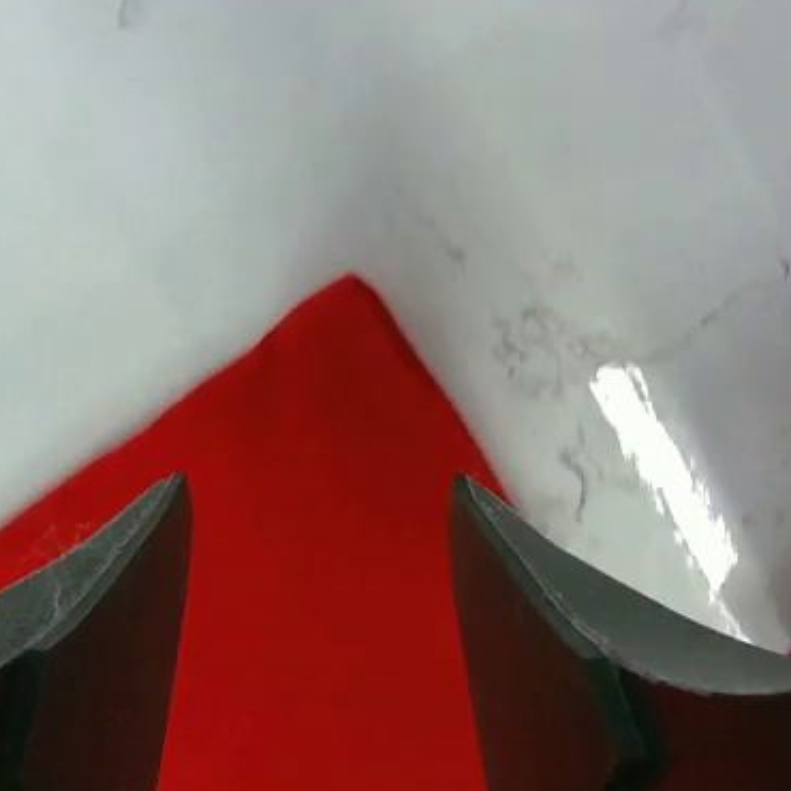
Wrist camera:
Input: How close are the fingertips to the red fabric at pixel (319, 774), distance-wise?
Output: Around 7.6 centimetres
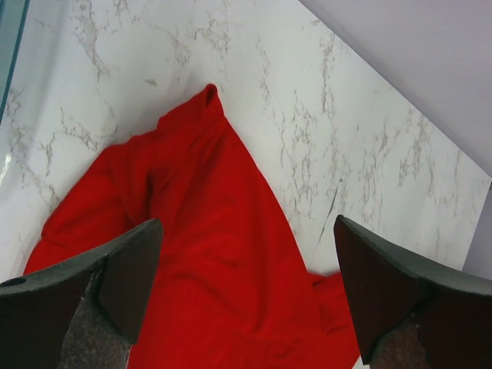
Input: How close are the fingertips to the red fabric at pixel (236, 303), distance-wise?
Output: Around 23.8 centimetres
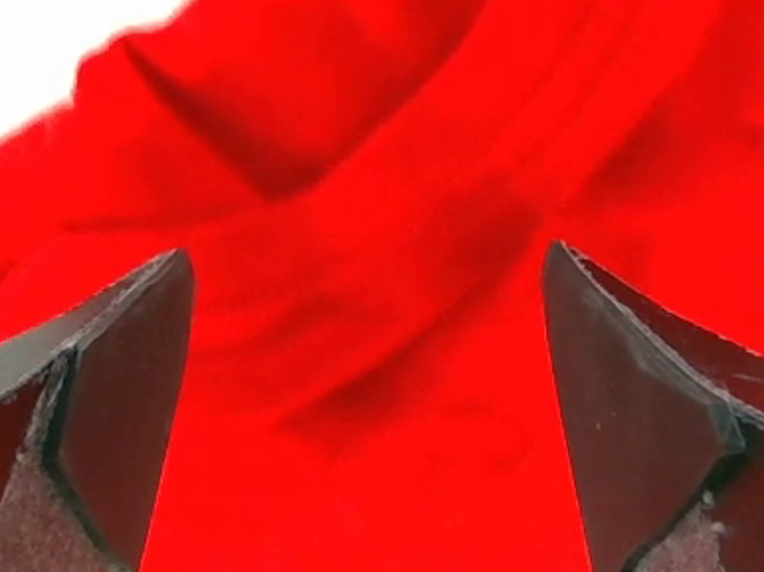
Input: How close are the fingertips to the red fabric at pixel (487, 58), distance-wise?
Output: Around 4.8 centimetres
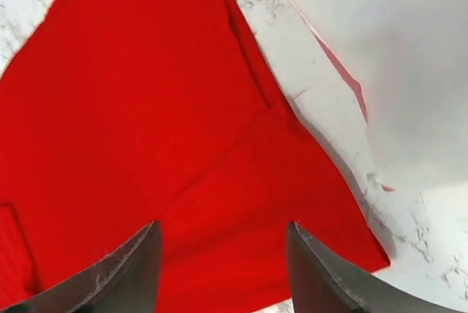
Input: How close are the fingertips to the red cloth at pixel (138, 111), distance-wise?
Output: Around 23.0 centimetres
